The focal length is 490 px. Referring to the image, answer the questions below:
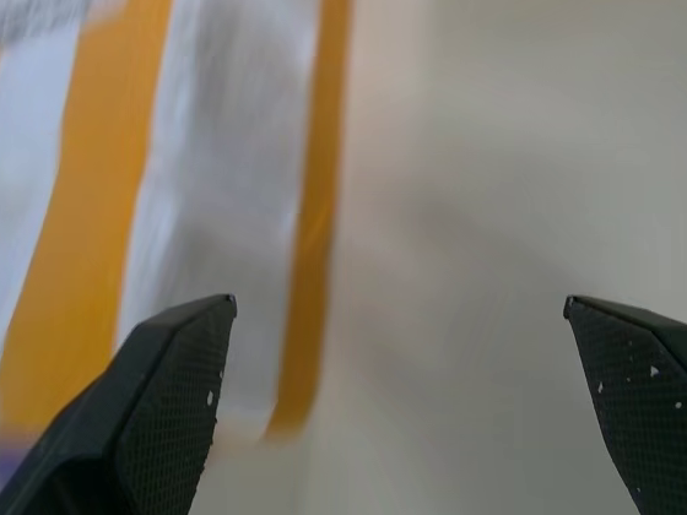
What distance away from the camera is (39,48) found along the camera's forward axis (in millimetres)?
170

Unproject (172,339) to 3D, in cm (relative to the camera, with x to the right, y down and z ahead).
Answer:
(-2.5, 1.2, 7.2)

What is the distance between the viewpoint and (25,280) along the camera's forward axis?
148mm

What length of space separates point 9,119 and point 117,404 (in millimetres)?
157

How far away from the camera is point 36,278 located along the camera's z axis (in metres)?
0.146

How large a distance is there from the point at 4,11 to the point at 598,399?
0.747ft

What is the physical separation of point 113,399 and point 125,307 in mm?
67

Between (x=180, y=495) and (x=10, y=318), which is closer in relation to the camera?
(x=180, y=495)

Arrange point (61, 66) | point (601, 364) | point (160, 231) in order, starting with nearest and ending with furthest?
point (601, 364) → point (160, 231) → point (61, 66)

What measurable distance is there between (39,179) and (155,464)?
0.129 m

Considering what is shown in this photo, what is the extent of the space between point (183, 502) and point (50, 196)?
11.8 centimetres

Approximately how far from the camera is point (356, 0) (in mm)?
227

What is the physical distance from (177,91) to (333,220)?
8.5cm

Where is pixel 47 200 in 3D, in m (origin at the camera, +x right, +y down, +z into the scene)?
(-0.092, -0.018, 0.152)

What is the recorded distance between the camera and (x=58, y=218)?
0.483 feet

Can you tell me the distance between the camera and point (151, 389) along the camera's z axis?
0.064 metres

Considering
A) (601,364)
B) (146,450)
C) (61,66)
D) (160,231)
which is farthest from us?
(61,66)

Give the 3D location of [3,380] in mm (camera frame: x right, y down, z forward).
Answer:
(-100, 37, 143)

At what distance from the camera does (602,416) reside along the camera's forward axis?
0.086m

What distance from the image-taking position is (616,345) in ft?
0.266

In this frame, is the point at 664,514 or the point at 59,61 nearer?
the point at 664,514

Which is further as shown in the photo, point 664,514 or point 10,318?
point 10,318

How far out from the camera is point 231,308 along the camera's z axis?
10.0cm
